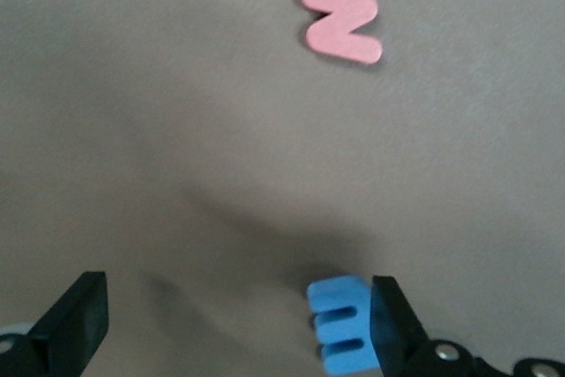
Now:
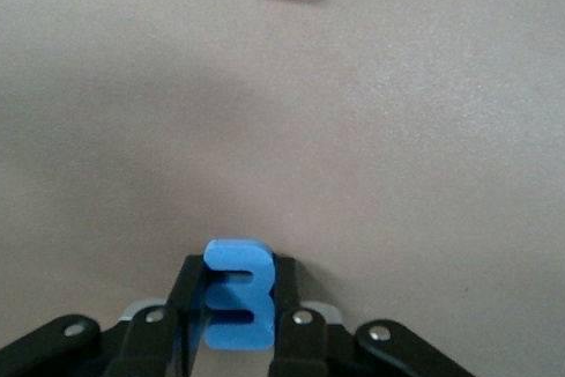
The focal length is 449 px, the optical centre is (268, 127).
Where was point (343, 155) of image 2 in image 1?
[377, 213]
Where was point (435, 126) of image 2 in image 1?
[463, 195]
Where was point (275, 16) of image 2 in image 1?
[331, 80]
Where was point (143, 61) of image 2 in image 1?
[200, 109]
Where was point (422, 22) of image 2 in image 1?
[467, 100]
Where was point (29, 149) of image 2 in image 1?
[84, 179]
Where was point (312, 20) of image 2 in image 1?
[365, 87]
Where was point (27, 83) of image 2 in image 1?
[85, 118]
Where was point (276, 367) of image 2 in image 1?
on the gripper
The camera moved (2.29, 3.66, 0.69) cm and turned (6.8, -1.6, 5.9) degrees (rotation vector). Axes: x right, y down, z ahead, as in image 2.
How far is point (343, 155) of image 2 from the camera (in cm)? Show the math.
Same point in image 1: (377, 213)
Lens distortion: small
Corrected for the turn = (377, 213) rotated by (-6.8, 1.6, -5.9) degrees = (405, 258)
Shift in y = 258 - 155 = 103 px
Pixels from centre = 258 - 127 = 131 px
Depth = (focal length * move down - pixels from centre * move ahead) / shift = (449 * 3.66 - 131 * 0.69) / 103 = (1643.34 - 90.39) / 103 = 1552.95 / 103 = 15.1 cm
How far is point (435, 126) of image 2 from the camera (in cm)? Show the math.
Same point in image 1: (463, 195)
Lens distortion: small
Corrected for the turn = (463, 195) rotated by (-6.8, 1.6, -5.9) degrees = (492, 230)
Shift in y = 230 - 126 = 104 px
Pixels from centre = 230 - 127 = 103 px
Depth = (focal length * move down - pixels from centre * move ahead) / shift = (449 * 3.66 - 103 * 0.69) / 104 = (1643.34 - 71.07) / 104 = 1572.27 / 104 = 15.1 cm
